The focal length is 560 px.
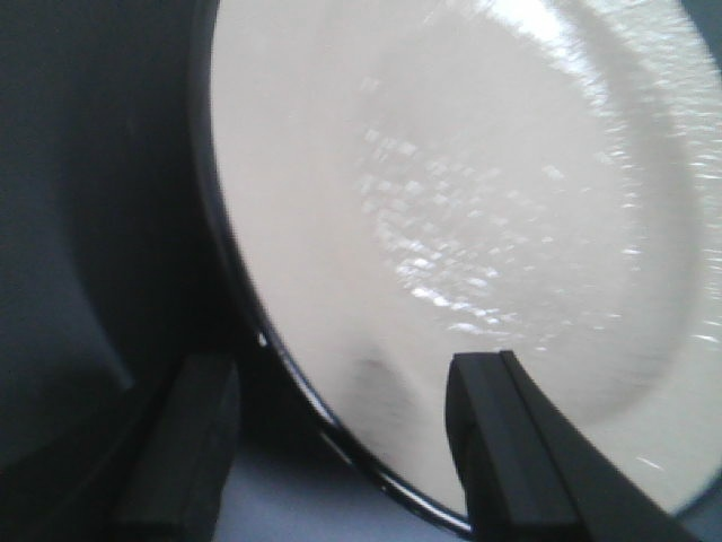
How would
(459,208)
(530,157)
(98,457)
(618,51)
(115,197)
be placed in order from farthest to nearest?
(618,51) → (530,157) → (459,208) → (115,197) → (98,457)

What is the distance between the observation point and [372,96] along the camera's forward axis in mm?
173

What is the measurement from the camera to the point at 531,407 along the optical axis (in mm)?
89

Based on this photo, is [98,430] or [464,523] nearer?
[98,430]

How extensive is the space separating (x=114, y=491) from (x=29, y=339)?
72 millimetres

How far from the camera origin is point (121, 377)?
0.132 m

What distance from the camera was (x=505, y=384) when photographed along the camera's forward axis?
9.5cm

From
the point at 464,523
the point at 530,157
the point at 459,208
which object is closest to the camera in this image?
the point at 464,523

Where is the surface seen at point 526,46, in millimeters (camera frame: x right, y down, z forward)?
(68, -76, 213)

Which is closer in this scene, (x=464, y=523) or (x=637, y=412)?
(x=464, y=523)

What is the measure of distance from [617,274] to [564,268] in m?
0.025

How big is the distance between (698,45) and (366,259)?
178mm

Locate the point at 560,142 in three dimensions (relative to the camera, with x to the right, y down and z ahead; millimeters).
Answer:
(81, -39, 212)

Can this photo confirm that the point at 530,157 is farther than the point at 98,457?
Yes

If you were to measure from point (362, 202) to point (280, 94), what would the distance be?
0.131 feet

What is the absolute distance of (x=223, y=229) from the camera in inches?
4.69

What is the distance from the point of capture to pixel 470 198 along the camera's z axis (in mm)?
186

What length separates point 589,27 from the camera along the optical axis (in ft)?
0.729

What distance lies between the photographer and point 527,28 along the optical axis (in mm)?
214

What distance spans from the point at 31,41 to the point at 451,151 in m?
0.125

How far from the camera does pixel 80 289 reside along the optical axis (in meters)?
0.132

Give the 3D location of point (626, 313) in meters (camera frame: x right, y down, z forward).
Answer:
(0.102, 0.024, 0.204)

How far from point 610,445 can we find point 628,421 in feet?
0.042
